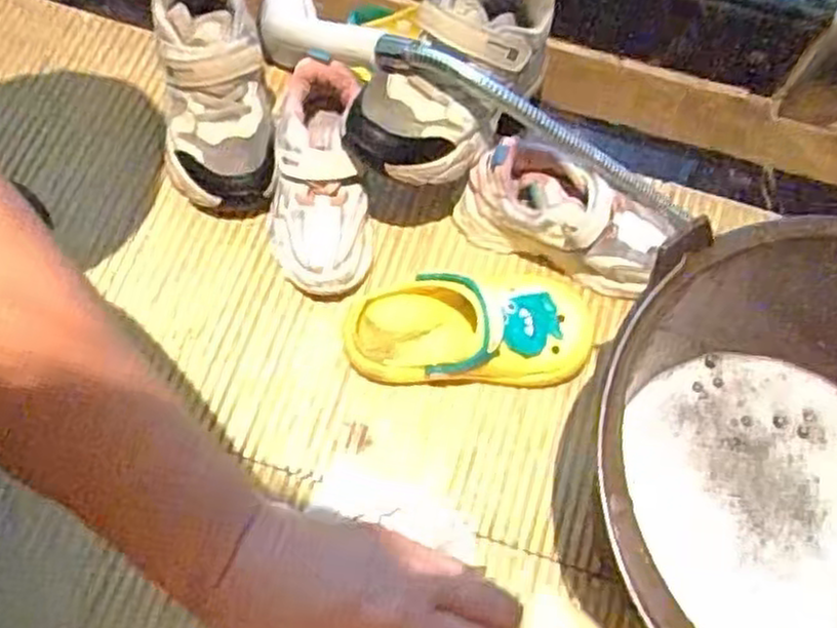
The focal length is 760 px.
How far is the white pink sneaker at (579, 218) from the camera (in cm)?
56.0
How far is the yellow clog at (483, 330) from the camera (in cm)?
53.8
